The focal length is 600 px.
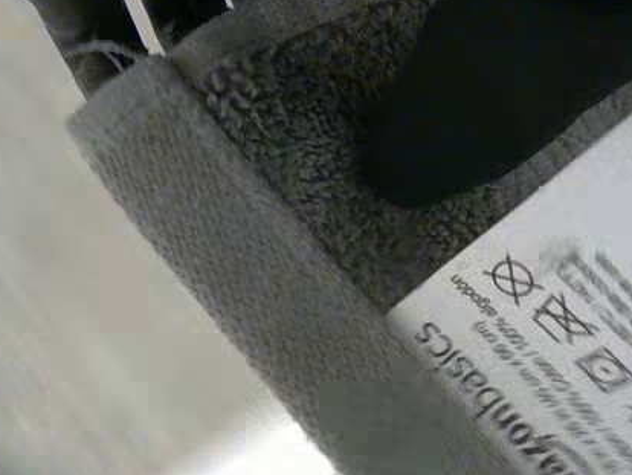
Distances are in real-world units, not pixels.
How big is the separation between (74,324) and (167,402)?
12.0 cm

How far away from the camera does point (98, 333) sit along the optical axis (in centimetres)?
58.9

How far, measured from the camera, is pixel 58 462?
60.7cm

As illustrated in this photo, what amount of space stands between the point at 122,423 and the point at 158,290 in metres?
0.141

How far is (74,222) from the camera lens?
564 mm

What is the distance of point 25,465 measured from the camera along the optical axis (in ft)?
1.975

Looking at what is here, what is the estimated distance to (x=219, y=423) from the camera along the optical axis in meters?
0.627

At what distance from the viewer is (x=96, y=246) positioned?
572 millimetres

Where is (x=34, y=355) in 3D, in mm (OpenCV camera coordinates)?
(-266, 111, 583)

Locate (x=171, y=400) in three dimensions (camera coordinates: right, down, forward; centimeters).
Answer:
(-14.4, 16.4, 61.5)

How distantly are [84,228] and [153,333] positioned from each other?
0.397 feet

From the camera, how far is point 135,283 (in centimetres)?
58.5

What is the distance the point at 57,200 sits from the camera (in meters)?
0.559

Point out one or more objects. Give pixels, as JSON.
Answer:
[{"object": "white care label", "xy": [619, 350]}, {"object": "towel", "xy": [269, 182]}]

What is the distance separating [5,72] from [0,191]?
0.106 metres
